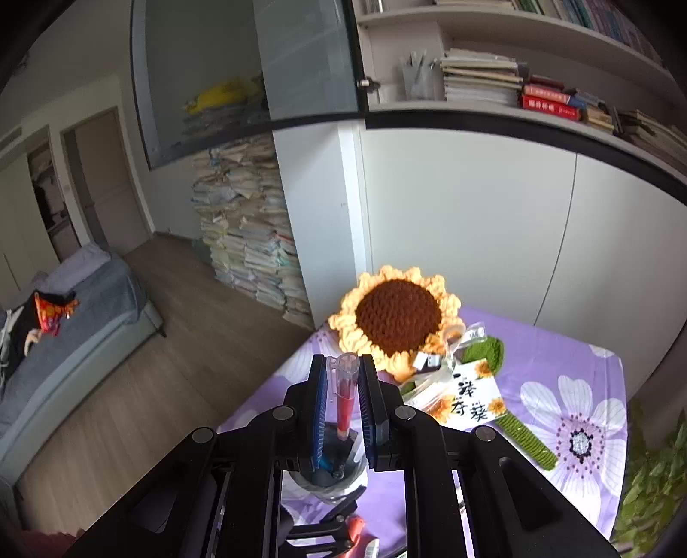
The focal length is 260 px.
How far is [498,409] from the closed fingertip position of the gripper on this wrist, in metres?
0.27

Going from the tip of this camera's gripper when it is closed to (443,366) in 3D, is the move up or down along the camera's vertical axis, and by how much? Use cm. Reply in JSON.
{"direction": "down", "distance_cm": 5.8}

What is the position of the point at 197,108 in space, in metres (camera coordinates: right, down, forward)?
(-0.215, -0.277, 0.280)

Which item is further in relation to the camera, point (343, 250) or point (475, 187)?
point (343, 250)

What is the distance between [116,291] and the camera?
3.216 ft

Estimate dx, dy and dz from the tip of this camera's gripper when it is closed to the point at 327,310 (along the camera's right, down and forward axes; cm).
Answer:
(-5.3, 2.6, 85.1)

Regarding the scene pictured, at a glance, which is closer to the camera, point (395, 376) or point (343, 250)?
point (395, 376)

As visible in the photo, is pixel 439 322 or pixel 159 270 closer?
pixel 439 322

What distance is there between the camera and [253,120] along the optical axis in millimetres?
355

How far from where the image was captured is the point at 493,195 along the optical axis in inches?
19.36

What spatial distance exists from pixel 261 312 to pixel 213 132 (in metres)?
1.14

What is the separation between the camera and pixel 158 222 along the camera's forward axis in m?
2.83

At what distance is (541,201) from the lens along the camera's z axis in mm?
428

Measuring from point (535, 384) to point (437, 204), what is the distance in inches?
18.08

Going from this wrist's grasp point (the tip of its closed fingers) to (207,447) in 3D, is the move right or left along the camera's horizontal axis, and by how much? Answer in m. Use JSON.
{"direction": "left", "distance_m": 0.039}

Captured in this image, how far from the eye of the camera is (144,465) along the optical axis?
0.67m

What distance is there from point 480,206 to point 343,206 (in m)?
0.35

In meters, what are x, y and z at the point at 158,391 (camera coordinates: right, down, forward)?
(-0.865, 0.464, 0.974)

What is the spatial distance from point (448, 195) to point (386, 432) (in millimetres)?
607

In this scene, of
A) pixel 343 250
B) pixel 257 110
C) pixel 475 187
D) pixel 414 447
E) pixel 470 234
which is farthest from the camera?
pixel 343 250

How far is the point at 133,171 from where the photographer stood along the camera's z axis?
8.116ft

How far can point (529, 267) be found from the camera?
52.6 centimetres

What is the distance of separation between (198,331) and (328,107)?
4.198ft

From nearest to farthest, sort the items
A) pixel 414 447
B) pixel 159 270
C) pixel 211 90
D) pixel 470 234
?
1. pixel 414 447
2. pixel 211 90
3. pixel 470 234
4. pixel 159 270

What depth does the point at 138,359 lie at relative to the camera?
1.15 meters

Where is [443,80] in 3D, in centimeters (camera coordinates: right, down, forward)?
(24.1, -50.5, 43.8)

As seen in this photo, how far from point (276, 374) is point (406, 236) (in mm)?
493
